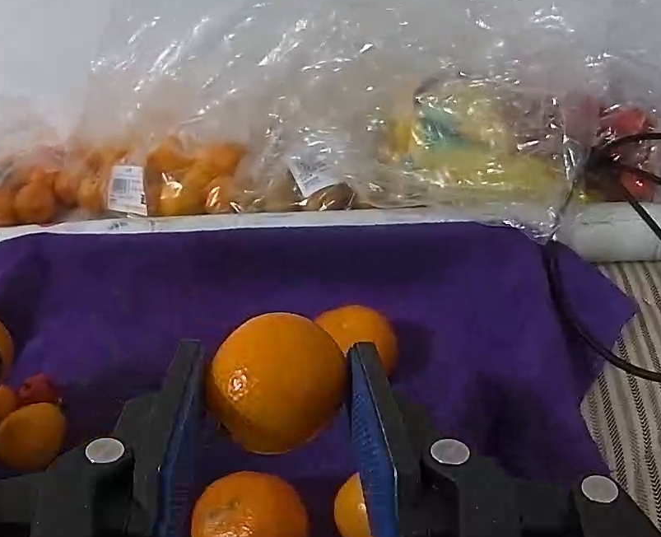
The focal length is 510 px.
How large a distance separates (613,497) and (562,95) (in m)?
0.227

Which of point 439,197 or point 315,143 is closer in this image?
point 439,197

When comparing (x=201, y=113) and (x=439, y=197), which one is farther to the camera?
(x=201, y=113)

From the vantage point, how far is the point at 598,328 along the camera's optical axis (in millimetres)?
213

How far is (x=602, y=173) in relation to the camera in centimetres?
25.5

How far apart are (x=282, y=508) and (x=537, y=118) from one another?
22.2 centimetres

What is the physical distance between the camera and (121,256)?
0.997 ft

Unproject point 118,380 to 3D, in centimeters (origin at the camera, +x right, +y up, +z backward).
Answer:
(-11.3, -6.3, -25.3)

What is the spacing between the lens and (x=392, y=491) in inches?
3.03

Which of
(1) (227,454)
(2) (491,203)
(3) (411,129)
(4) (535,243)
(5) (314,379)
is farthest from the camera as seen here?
(3) (411,129)

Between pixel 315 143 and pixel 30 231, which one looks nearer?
pixel 315 143

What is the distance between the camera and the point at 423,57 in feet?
0.985

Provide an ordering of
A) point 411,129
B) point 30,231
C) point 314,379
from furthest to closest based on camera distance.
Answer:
point 30,231
point 411,129
point 314,379

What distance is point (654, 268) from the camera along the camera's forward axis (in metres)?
0.254

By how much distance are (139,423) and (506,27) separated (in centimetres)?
28.9

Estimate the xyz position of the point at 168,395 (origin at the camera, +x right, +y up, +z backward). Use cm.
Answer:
(-3.1, -2.5, -9.4)

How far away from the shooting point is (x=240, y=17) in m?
0.335

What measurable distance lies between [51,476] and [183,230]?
9.59 inches

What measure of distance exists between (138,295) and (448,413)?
198 mm

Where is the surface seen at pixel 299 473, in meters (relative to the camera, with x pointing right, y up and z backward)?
(-0.011, -0.086, -0.200)

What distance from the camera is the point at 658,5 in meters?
0.263

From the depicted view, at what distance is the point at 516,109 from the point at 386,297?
0.126m

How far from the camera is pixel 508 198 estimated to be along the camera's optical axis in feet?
0.835
